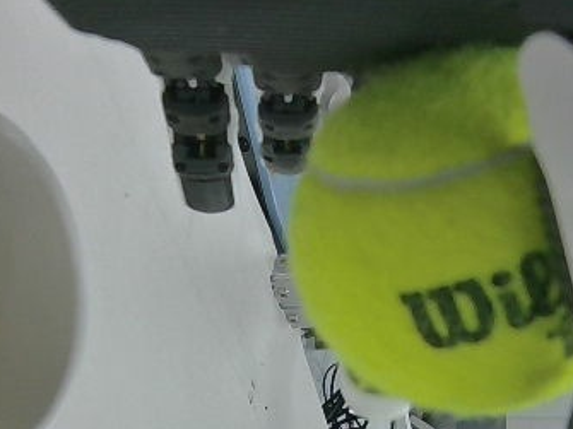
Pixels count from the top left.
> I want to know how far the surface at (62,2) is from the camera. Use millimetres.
94
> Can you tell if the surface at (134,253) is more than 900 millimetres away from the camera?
Nope.
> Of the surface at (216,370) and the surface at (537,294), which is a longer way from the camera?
surface at (216,370)
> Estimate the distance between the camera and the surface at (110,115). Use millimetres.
467
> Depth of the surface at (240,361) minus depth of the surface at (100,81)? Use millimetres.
168
